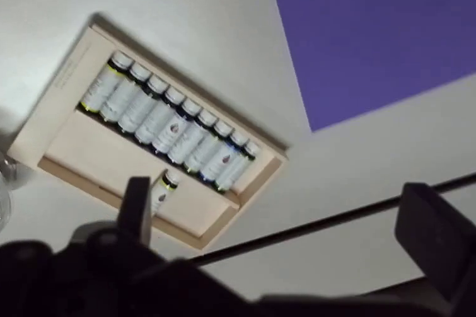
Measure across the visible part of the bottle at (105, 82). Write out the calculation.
Physical size ~ 7.6 cm
Edges: (86, 110), (125, 55)
Size in pixels = sqrt((125 - 86)**2 + (110 - 55)**2) = 67 px
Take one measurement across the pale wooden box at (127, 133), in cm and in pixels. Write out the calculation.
Physical size ~ 28.1 cm
Edges: (49, 85), (246, 207)
Size in pixels = sqrt((246 - 49)**2 + (207 - 85)**2) = 232 px
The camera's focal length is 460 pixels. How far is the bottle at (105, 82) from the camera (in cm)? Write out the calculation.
Distance from the camera = focal length * physical size / size in pixels = 460 * 7.6 / 67 = 52.2 cm
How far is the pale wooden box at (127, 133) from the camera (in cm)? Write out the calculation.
Distance from the camera = focal length * physical size / size in pixels = 460 * 28.1 / 232 = 55.7 cm
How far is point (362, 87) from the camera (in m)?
0.560
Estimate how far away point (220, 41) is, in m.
0.515
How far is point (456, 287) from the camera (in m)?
0.129
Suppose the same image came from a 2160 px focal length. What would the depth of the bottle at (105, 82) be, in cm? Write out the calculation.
Distance from the camera = focal length * physical size / size in pixels = 2160 * 7.6 / 67 = 245.0 cm
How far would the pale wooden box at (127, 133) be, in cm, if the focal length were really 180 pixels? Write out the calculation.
Distance from the camera = focal length * physical size / size in pixels = 180 * 28.1 / 232 = 21.8 cm
